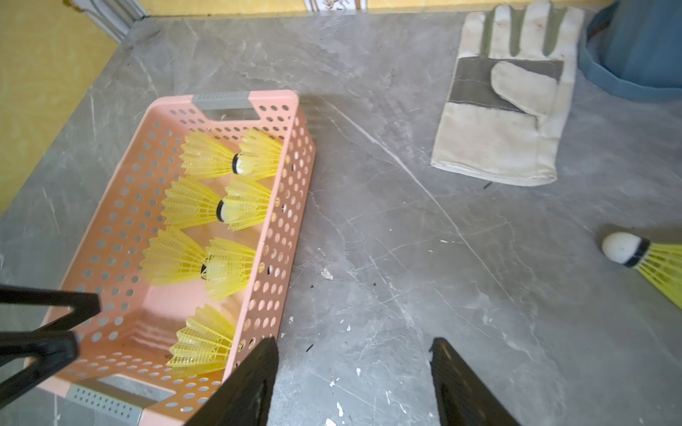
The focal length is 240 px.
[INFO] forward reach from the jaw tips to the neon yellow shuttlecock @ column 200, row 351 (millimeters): 85
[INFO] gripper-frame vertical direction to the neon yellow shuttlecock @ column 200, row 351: down
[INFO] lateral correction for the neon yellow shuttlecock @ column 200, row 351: left
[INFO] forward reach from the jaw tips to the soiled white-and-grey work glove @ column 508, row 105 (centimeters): 25.6
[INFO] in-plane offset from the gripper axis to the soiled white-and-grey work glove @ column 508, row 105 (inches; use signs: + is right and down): 7.5, -2.7
